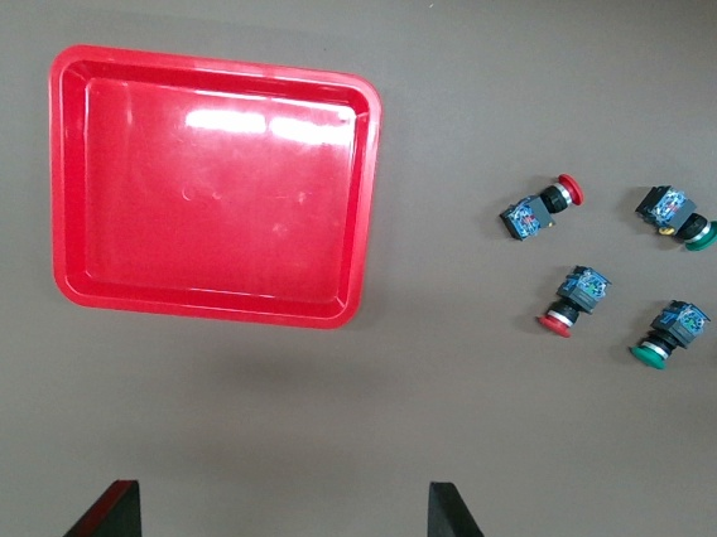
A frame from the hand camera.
Edge to edge, the red tray spans 0.33 meters.
Measured from the camera, the red buttons is 0.51 meters away.
From where the picture was taken, the red tray is about 0.53 meters away.
